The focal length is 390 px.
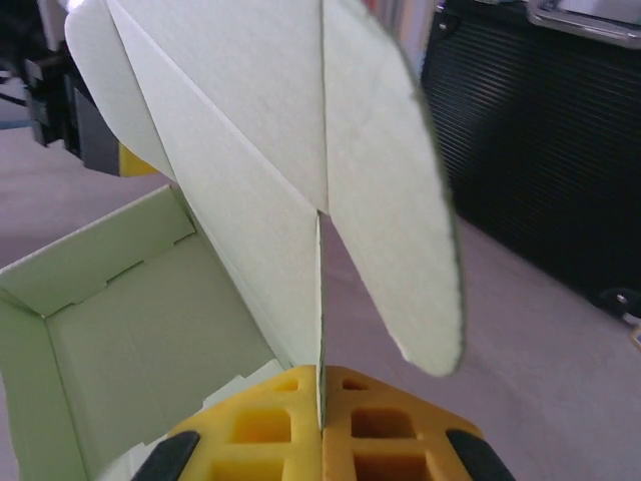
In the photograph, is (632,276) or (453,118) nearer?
(632,276)

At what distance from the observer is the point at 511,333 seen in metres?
0.34

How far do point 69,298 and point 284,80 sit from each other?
0.706 feet

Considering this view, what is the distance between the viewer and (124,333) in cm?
21.0

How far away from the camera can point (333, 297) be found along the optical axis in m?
0.36

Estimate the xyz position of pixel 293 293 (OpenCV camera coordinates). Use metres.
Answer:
(-0.006, 0.013, 0.102)

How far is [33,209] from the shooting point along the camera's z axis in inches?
17.08

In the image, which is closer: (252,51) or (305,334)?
(252,51)

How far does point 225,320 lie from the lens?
0.21 metres

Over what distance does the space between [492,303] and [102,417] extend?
1.057 feet

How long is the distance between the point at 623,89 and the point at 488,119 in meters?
0.11

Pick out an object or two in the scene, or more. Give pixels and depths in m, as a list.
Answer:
- thin card [251,191]: 0.093 m

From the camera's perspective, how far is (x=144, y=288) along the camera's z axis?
0.738ft

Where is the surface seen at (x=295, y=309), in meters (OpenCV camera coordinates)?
(-0.005, 0.018, 0.108)

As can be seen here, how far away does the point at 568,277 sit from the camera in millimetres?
371

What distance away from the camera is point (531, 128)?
1.119ft

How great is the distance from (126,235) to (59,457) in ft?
0.36

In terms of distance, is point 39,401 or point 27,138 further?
point 27,138
